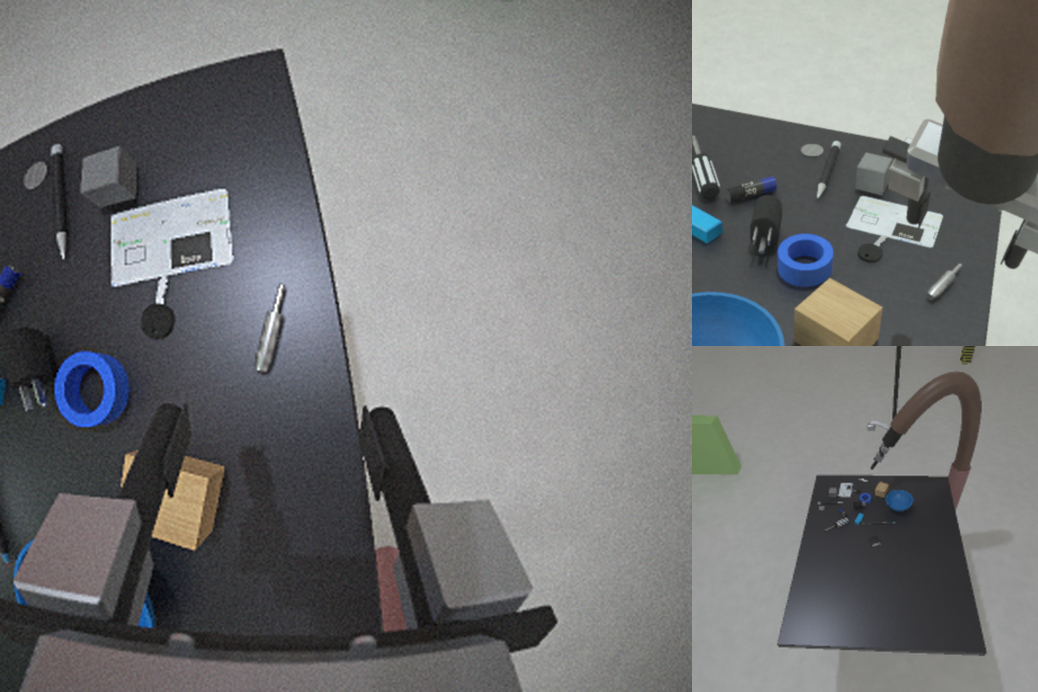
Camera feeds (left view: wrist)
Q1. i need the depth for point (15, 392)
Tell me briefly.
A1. Looks like 9.4 inches.

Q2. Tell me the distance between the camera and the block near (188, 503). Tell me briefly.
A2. 8.0 inches or so.

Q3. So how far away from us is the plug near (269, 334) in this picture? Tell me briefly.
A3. 9.4 inches, roughly.

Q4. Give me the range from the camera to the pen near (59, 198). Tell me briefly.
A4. Depth: 9.6 inches.

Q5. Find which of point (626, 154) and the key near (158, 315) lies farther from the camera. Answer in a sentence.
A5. Point (626, 154) is the more distant one.

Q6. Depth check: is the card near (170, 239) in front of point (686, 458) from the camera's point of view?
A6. Yes.

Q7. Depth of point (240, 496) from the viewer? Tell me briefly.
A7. Roughly 9.4 inches from the viewpoint.

